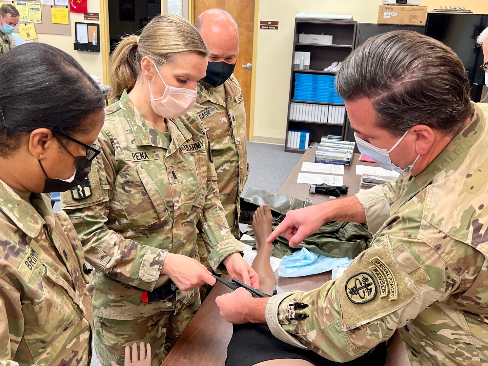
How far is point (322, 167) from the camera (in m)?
3.06
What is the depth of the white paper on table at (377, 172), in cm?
298.8
